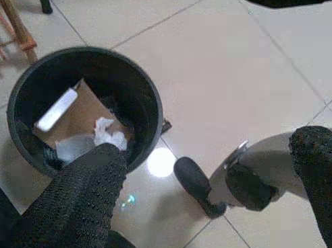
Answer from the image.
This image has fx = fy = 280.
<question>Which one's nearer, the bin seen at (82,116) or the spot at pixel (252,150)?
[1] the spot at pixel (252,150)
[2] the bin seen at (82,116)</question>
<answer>[1]</answer>
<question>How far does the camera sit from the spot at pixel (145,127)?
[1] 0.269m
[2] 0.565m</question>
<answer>[2]</answer>
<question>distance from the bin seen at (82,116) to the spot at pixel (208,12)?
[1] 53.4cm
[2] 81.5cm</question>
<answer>[1]</answer>
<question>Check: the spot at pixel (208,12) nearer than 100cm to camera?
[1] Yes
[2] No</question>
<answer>[1]</answer>
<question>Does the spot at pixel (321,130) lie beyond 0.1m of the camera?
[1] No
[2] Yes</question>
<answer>[1]</answer>
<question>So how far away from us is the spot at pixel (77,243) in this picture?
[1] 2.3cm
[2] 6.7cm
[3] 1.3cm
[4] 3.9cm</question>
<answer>[2]</answer>
